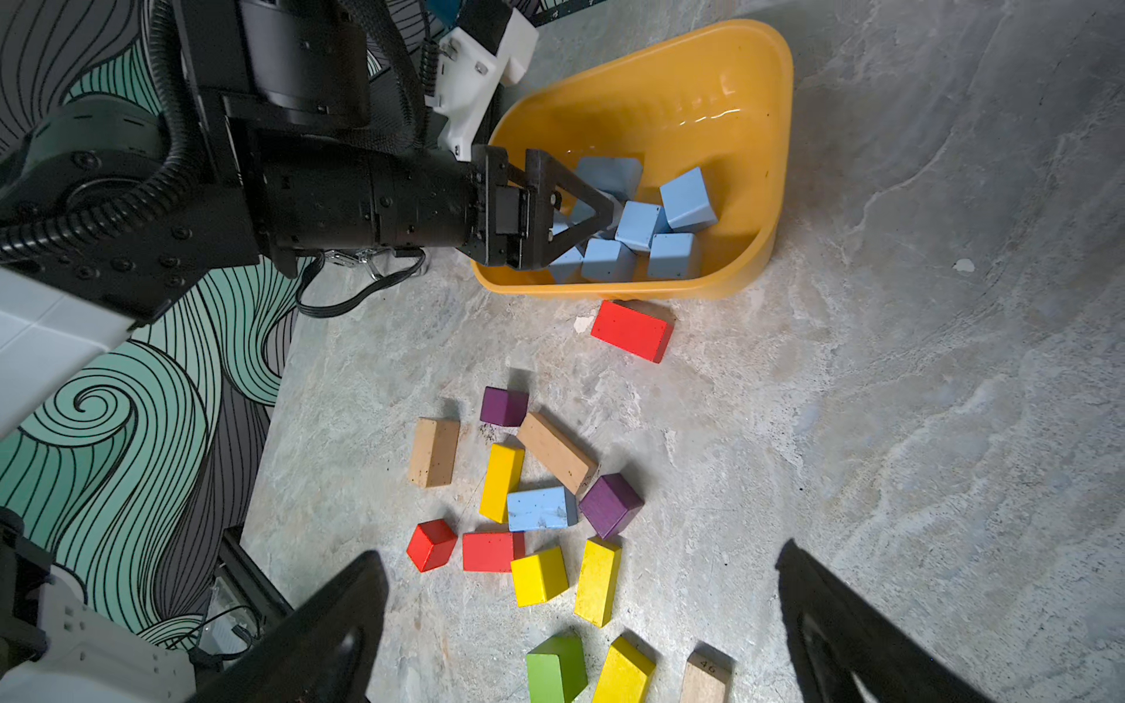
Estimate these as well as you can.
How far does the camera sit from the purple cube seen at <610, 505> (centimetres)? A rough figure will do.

about 27 cm

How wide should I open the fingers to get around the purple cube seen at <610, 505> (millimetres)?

about 37 mm

